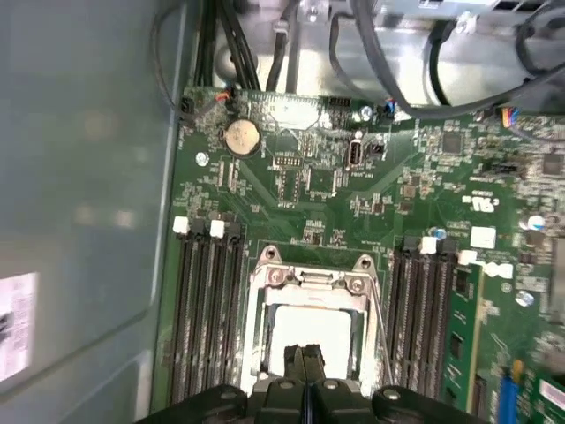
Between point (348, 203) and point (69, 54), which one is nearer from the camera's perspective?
point (69, 54)

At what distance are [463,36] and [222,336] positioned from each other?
23.8 centimetres

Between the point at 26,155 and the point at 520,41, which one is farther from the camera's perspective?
the point at 520,41

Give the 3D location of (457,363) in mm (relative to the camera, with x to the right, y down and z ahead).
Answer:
(92, 77, 181)

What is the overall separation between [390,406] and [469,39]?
22.2 cm

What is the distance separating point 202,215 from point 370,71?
0.454 feet

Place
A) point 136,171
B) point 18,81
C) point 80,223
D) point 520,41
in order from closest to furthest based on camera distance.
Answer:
point 18,81 → point 80,223 → point 136,171 → point 520,41

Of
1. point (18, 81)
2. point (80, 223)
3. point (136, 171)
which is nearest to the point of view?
point (18, 81)

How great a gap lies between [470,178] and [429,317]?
0.084 m

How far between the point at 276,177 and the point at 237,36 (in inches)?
3.69

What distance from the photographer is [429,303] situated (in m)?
0.198

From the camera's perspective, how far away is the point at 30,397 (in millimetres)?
111

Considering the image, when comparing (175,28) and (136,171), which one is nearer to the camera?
(136,171)

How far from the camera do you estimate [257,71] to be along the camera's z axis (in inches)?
8.87

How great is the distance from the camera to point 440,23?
0.211m

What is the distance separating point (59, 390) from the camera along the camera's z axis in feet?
0.412

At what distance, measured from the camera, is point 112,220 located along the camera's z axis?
15.1 centimetres

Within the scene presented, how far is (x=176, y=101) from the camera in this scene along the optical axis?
0.203 meters

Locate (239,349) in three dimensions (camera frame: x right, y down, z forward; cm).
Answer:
(-2.4, 7.9, 20.5)

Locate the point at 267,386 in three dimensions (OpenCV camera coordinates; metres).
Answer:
(-0.004, 0.053, 0.109)

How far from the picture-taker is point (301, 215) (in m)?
0.207

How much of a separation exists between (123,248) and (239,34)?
0.488 ft

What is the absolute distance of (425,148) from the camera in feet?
0.672
